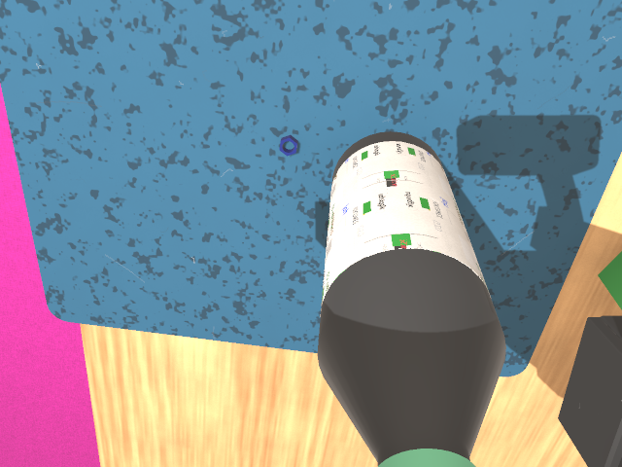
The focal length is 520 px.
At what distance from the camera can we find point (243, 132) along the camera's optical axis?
294 millimetres

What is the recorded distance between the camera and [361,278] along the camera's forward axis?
0.584 feet

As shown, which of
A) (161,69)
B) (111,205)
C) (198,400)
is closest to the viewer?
(161,69)

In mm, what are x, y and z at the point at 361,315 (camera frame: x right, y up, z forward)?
(16, -27, 167)

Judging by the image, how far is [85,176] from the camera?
1.037 feet

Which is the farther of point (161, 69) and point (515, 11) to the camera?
point (161, 69)

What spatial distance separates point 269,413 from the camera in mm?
416

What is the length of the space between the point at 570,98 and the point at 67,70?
0.27 metres

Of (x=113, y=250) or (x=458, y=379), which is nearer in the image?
(x=458, y=379)

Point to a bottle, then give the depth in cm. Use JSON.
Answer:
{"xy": [405, 307], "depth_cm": 16.2}

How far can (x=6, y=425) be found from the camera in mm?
1720

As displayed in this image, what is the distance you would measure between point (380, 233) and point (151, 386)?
0.29 m

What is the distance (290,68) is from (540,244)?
184mm

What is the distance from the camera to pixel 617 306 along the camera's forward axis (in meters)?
0.34

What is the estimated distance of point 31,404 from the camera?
5.427 feet

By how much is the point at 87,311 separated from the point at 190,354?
80mm

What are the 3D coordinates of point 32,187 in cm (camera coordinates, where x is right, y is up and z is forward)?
(-17.4, 2.9, 32.3)

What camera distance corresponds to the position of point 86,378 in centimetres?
157.5

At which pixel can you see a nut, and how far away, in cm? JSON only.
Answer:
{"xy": [293, 141], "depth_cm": 28.9}
